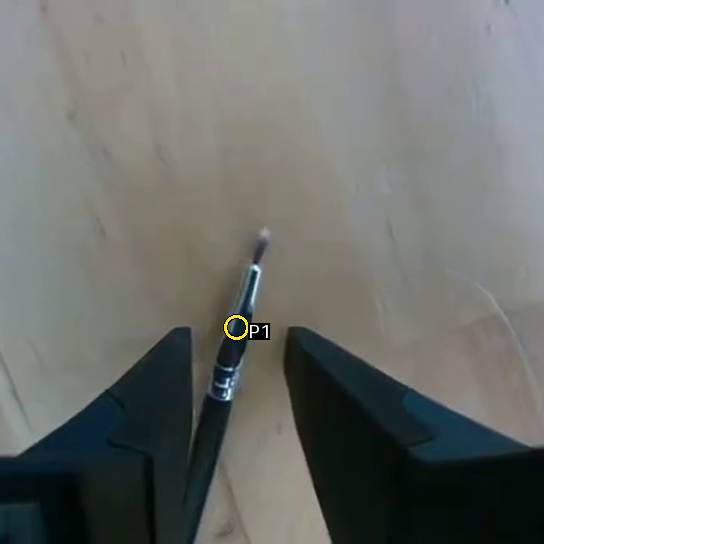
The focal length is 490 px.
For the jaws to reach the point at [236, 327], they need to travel 0.3 centimetres to the left, 0.7 centimetres up and 0.2 centimetres back.
